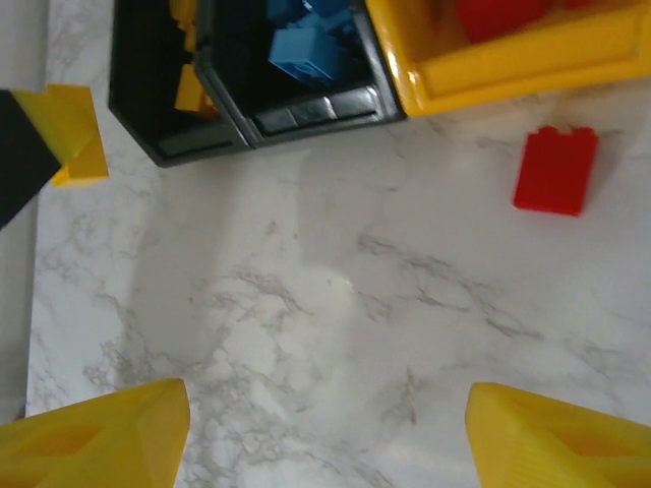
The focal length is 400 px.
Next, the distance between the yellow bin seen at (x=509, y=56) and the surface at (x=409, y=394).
approximately 19.6 cm
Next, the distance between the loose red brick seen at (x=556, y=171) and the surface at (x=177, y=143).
approximately 28.1 cm
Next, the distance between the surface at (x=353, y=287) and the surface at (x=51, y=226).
approximately 49.6 cm
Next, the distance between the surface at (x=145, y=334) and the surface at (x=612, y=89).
approximately 42.9 cm
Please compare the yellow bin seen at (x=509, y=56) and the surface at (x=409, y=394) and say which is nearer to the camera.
the yellow bin seen at (x=509, y=56)
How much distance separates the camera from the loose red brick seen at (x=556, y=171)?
approximately 19.6 cm
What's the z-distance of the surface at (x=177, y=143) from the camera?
approximately 33.6 cm
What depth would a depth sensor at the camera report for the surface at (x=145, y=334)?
approximately 41.3 cm
